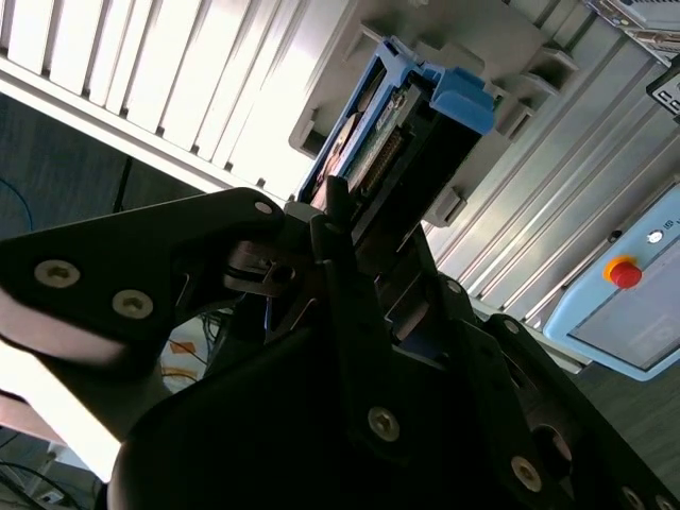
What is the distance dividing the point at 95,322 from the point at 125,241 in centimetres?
2.2

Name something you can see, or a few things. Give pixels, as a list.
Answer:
- disk (408,134)

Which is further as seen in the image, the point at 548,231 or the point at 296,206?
the point at 548,231

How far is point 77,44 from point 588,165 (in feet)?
1.785

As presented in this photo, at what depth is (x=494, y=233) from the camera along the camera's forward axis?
507mm

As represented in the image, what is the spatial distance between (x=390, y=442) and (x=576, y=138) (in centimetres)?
47.7

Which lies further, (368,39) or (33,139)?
(33,139)

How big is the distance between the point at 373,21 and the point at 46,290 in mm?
396

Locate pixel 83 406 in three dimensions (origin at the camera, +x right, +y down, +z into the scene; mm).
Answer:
(-40, 24, 66)

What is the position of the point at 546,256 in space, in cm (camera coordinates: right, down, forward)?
(25.9, 0.5, 52.2)

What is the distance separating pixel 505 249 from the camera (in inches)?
20.42

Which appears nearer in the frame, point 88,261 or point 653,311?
point 88,261

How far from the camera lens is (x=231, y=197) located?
0.360ft

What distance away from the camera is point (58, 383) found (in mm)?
67

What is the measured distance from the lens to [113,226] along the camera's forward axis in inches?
3.33

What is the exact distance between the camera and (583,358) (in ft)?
2.009

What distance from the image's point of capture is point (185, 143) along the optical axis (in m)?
0.456

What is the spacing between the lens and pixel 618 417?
6.926ft
